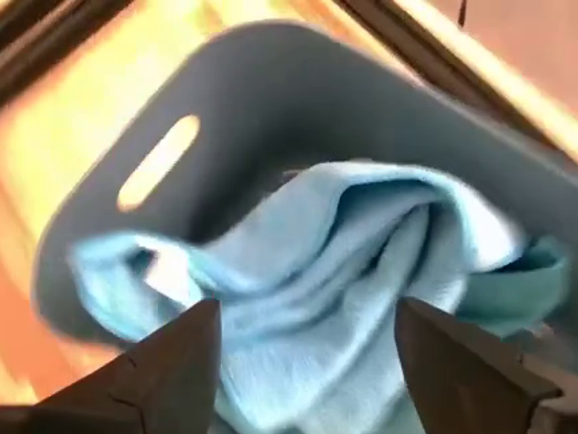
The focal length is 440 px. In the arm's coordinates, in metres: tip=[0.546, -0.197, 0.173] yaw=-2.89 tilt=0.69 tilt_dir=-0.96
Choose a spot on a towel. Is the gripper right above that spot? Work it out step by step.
Towel: pixel (332, 295)
Where the gripper would land: (351, 335)
Error right in the image ≈ -0.009 m
Error up in the image ≈ 0.018 m
Image right, in the arm's axes = (cos(yaw), sin(yaw)) = (cos(-2.89), sin(-2.89)) = (-0.969, -0.249)
Image up, in the arm's axes = (-sin(yaw), cos(yaw)) = (0.249, -0.969)
Move = error right * image right + error up * image up = -0.009 * (-0.969, -0.249) + 0.018 * (0.249, -0.969) = (0.013, -0.015) m
New position = tip + move = (0.546, -0.197) + (0.013, -0.015) = (0.559, -0.212) m
Distance to move = sqrt(0.013^2 + (-0.015)^2) = 0.01985 m
Lined up (within 0.02 m)? 0.01985 < 0.02, so yes
